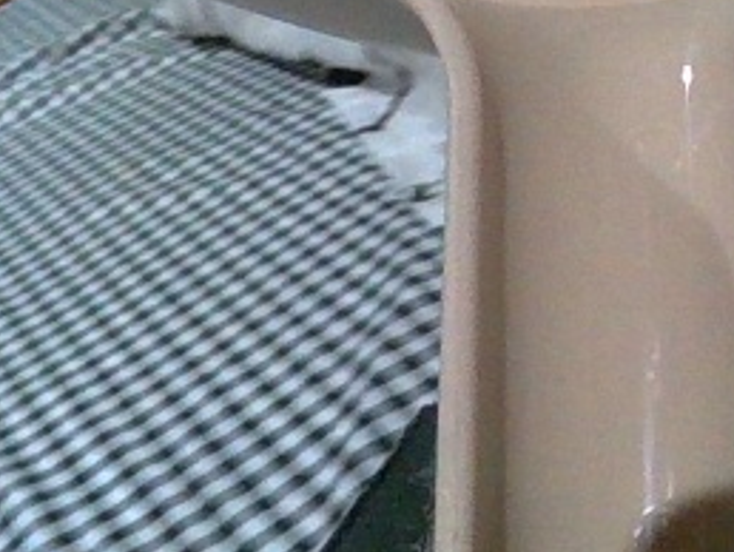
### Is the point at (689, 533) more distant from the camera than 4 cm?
yes

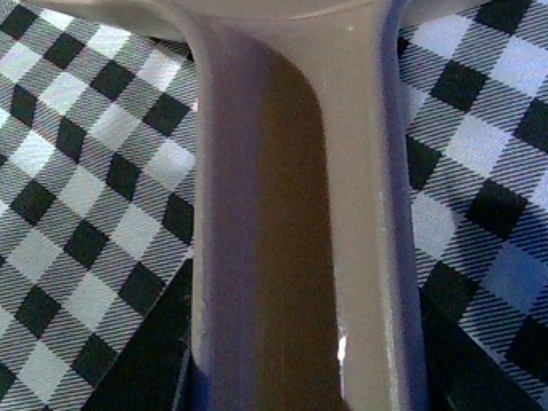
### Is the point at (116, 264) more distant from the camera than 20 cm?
no

